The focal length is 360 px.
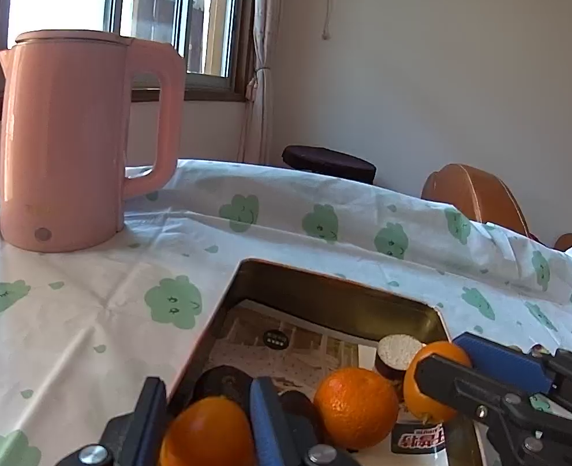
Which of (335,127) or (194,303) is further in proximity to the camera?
(335,127)

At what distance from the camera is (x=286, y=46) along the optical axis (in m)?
2.405

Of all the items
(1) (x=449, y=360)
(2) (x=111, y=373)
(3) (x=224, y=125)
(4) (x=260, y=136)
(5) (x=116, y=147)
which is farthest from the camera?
(4) (x=260, y=136)

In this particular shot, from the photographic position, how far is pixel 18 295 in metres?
0.214

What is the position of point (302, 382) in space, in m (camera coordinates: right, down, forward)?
(0.013, 0.091, 0.205)

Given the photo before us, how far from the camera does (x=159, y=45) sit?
0.298 meters

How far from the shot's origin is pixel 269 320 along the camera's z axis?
0.821ft

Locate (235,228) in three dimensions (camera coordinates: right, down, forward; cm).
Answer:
(-5.5, -0.5, 38.5)

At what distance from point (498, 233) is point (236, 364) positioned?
0.471 metres

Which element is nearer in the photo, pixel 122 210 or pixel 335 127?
pixel 122 210

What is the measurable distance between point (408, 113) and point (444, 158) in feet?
1.291

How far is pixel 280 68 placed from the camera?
8.099ft

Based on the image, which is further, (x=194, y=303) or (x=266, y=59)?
(x=266, y=59)

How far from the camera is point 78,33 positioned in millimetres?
233

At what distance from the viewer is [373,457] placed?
16.1cm

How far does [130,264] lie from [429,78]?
8.364 ft

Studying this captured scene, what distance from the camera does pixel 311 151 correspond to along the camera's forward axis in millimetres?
2268

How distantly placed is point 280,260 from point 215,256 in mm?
63

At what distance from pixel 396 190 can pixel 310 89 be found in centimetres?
95.2

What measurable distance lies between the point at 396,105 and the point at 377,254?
7.475 ft

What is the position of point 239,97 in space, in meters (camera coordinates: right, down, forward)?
(-0.269, -0.911, 2.229)

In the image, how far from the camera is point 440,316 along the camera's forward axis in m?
0.227

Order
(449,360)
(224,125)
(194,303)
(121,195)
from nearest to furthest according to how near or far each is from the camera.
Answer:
(449,360) < (194,303) < (121,195) < (224,125)
